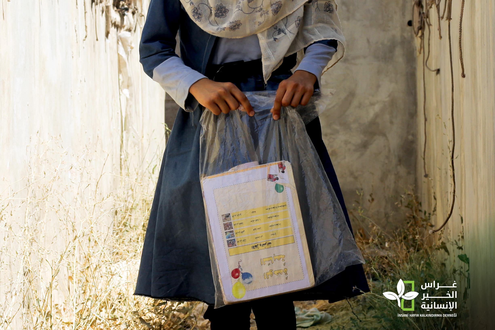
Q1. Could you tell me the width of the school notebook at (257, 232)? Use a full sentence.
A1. For the school notebook at (257, 232), the width is 0.18 m.

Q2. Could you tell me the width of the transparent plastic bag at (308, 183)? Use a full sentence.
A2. For the transparent plastic bag at (308, 183), the width is 0.26 m.

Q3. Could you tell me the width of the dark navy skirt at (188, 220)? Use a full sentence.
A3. For the dark navy skirt at (188, 220), the width is 0.42 m.

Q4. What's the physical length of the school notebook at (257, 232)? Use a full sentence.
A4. Measured end to end, the school notebook at (257, 232) is approximately 0.26 m.

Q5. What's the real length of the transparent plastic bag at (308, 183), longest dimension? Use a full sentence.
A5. Measured end to end, the transparent plastic bag at (308, 183) is approximately 0.43 m.

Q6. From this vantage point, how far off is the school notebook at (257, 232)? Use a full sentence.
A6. The school notebook at (257, 232) appears at a camera distance of 1.29 m.

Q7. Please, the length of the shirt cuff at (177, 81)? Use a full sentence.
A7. The longest measurement of the shirt cuff at (177, 81) is around 0.12 m.

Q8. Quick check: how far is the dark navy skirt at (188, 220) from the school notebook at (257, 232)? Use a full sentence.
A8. Measured point to point, the dark navy skirt at (188, 220) and the school notebook at (257, 232) are 0.17 m apart.

